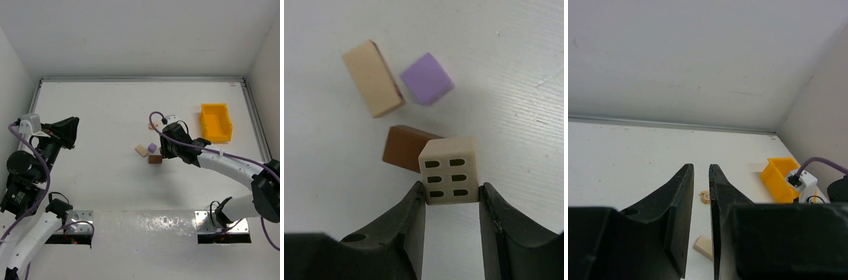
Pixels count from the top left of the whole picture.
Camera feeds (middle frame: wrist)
Q: Can you tell how far the light cream block at (450,171) is from the camera?
A: ~138 millimetres
Q: Estimate the distance that separates the tan block at (372,86) and the purple block at (427,78).
A: ~53 millimetres
Q: I'm curious how wide the purple block at (427,78) is.
A: ~31 millimetres
